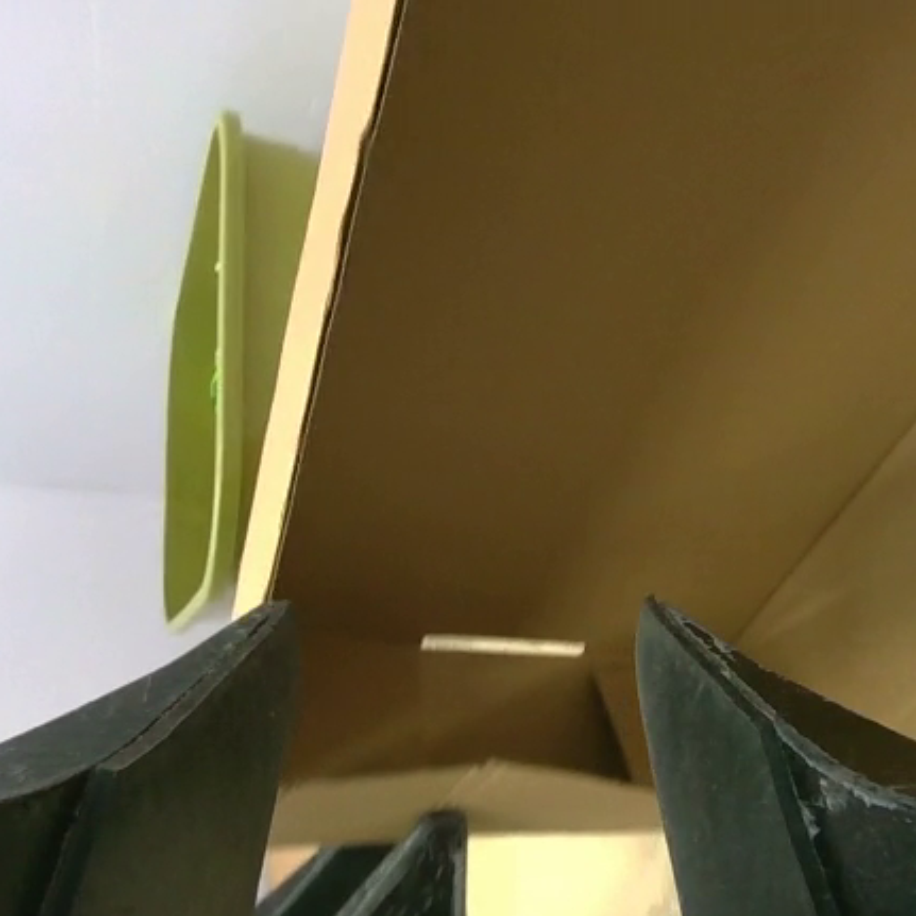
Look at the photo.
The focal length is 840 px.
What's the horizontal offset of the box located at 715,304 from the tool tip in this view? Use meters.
right 0.057 meters
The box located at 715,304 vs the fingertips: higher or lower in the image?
higher
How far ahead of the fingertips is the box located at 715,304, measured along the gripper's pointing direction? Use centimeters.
7.7 centimeters
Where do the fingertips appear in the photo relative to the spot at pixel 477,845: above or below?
above
